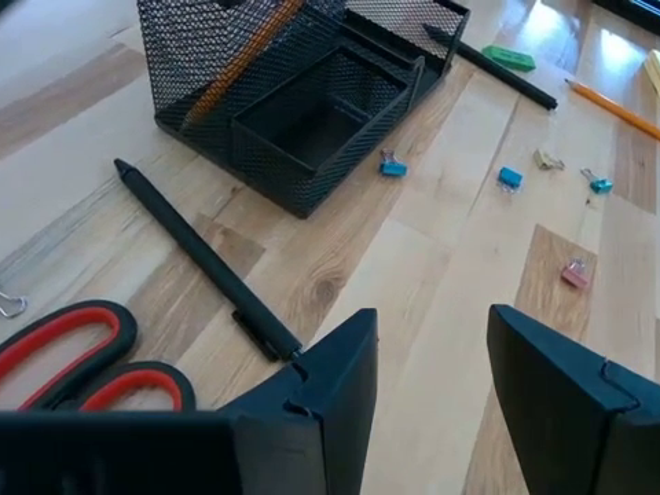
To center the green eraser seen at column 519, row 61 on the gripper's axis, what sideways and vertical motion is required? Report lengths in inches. 4.0 in to the right, 3.2 in up
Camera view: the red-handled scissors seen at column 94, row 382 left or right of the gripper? left
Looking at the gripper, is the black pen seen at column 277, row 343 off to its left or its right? left
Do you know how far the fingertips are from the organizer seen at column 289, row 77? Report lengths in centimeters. roughly 20.4 cm
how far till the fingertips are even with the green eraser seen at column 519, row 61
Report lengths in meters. roughly 0.346 m
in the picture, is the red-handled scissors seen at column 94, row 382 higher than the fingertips no
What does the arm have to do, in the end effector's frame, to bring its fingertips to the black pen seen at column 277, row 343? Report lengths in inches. 2.4 in to the left, 1.9 in down, 2.9 in forward
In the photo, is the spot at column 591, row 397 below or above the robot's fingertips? below
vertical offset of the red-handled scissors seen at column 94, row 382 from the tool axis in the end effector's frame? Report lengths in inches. 1.9 in down
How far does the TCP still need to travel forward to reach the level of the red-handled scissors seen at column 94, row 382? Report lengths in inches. roughly 1.7 in
